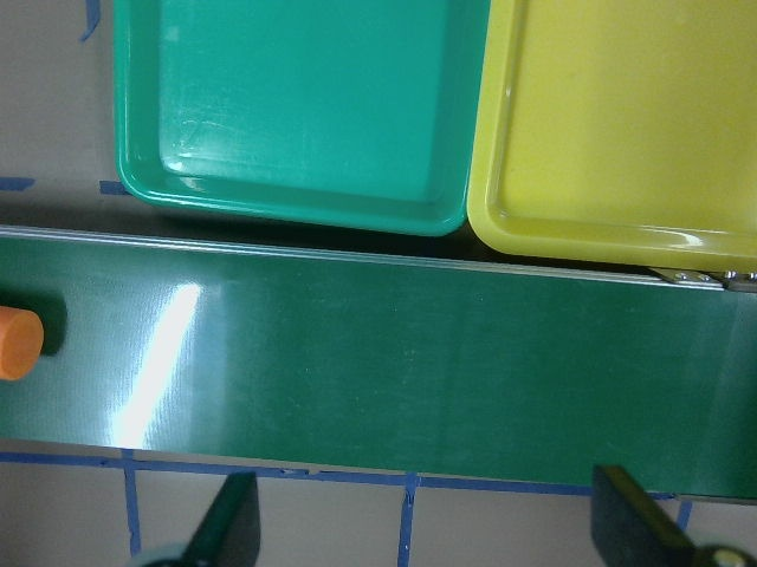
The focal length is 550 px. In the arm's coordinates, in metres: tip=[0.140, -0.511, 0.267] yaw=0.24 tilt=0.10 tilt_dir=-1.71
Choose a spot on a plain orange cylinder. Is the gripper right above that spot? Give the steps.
Plain orange cylinder: at (21, 333)
Spot straight below the gripper: (410, 311)
Offset right in the image ~ -0.243 m
Offset up in the image ~ -0.004 m
Image right, in the arm's axes = (cos(yaw), sin(yaw)) = (cos(0.24), sin(0.24)) = (0.971, 0.238)
Image up, in the arm's axes = (-sin(yaw), cos(yaw)) = (-0.238, 0.971)
Move = offset right * image right + offset up * image up = -0.243 * (0.971, 0.238) + (-0.004) * (-0.238, 0.971) = (-0.235, -0.062) m
Target = tip + move = (0.140, -0.511) + (-0.235, -0.062) = (-0.095, -0.573) m
Distance to move = sqrt((-0.235)**2 + (-0.062)**2) = 0.243 m
Lined up (within 0.02 m)? 0.243 >= 0.02, so no
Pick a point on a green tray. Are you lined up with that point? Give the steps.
Green tray: at (327, 111)
Spot straight below the gripper: (410, 311)
Offset right in the image ~ -0.056 m
Offset up in the image ~ 0.131 m
Image right, in the arm's axes = (cos(yaw), sin(yaw)) = (cos(0.24), sin(0.24)) = (0.971, 0.238)
Image up, in the arm's axes = (-sin(yaw), cos(yaw)) = (-0.238, 0.971)
Move = offset right * image right + offset up * image up = -0.056 * (0.971, 0.238) + 0.131 * (-0.238, 0.971) = (-0.086, 0.114) m
Target = tip + move = (0.140, -0.511) + (-0.086, 0.114) = (0.054, -0.397) m
Distance to move = sqrt((-0.086)**2 + 0.114**2) = 0.143 m
Lined up (within 0.02 m)? 0.143 >= 0.02, so no
